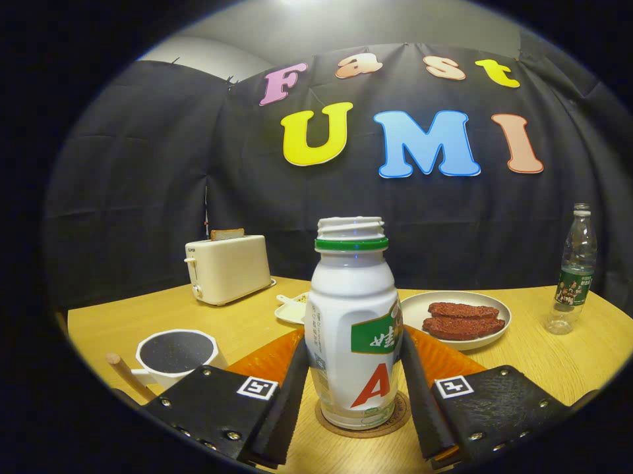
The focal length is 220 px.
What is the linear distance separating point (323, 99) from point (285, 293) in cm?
84.3

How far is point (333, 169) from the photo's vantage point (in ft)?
2.344

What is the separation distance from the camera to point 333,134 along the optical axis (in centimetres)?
70.9

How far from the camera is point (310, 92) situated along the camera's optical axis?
751mm

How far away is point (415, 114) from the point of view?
0.561 meters

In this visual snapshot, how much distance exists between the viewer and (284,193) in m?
0.818

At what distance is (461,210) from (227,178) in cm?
101.2

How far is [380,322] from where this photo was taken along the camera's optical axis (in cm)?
9.2

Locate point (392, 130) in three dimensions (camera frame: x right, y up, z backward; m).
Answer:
(0.232, 0.414, -0.604)

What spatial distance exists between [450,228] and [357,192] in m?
0.323

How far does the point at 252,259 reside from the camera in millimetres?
564

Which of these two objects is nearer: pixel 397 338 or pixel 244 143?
pixel 397 338

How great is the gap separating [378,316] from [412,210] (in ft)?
1.910

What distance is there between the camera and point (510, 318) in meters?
0.183

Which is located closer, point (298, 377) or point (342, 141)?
point (298, 377)

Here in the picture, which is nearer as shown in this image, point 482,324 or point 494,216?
point 482,324

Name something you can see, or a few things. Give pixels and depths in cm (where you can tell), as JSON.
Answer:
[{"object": "bottle", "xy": [353, 316], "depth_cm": 9.2}, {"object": "table", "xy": [564, 369]}]

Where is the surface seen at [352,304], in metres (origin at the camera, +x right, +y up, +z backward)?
(0.016, -0.036, -0.094)
